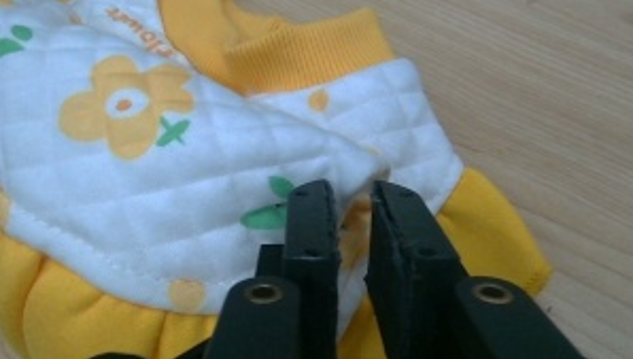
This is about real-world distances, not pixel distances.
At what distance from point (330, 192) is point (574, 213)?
0.093 m

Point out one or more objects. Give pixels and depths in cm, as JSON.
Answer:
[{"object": "garment", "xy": [124, 137], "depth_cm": 8.5}]

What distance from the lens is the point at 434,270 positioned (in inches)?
2.77

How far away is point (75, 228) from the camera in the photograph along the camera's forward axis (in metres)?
0.083

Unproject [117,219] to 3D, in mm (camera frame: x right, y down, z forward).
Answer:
(-36, 7, 83)

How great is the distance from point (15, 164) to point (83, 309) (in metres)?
0.030

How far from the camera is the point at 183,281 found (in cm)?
8.4

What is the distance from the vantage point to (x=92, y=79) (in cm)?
9.1

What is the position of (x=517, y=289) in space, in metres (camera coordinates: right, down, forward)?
(0.030, 0.016, 0.068)

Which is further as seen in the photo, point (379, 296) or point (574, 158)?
point (574, 158)

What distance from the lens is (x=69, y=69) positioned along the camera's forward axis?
92 millimetres

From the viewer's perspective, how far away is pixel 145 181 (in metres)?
0.083

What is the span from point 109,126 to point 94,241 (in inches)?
0.84

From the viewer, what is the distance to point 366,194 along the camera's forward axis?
0.101 meters

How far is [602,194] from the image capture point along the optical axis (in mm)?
146

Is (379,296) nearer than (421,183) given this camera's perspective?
Yes

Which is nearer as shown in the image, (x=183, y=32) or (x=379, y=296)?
(x=379, y=296)

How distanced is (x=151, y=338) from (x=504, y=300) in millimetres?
60
